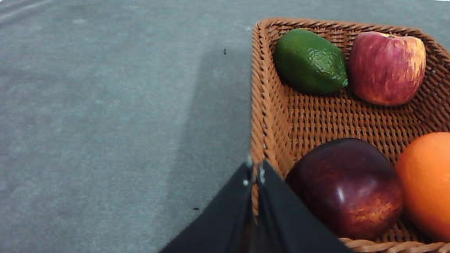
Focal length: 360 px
Input: I'm curious how wide the green lime-like fruit is.
Output: The span of the green lime-like fruit from edge to edge is 8.2 cm.
Input: Width across the red apple seen at column 387, row 63, please.
Output: The true width of the red apple seen at column 387, row 63 is 6.8 cm.
Input: From the camera, how far is the basket?
Output: The z-distance from the camera to the basket is 33.4 cm.
